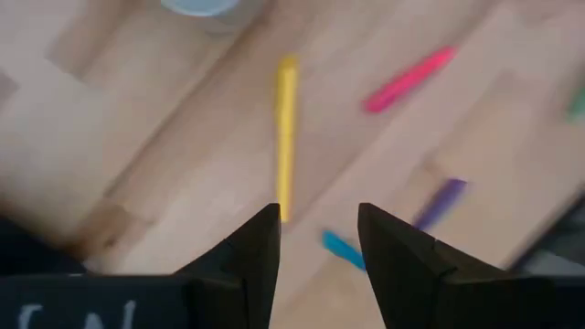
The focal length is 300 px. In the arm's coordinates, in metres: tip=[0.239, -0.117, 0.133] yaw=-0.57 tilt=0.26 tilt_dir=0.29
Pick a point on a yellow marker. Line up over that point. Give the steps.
Yellow marker: at (285, 137)
Going straight down, the gripper lands at: (278, 165)
Gap right in the picture ≈ 0.006 m
Gap up in the picture ≈ 0.023 m
Picture right, in the arm's axes = (cos(yaw), sin(yaw)) = (cos(-0.57), sin(-0.57)) = (0.842, -0.540)
Picture up, in the arm's axes = (-sin(yaw), cos(yaw)) = (0.540, 0.842)
Move = gap right × picture right + gap up × picture up = 0.006 × (0.842, -0.540) + 0.023 × (0.540, 0.842) = (0.017, 0.016) m
Goal = tip + move = (0.239, -0.117) + (0.017, 0.016) = (0.256, -0.101) m
Distance to move = √(0.017² + 0.016²) = 0.023 m
Lined up already (within 0.02 m)? 0.023 ≥ 0.02, so no
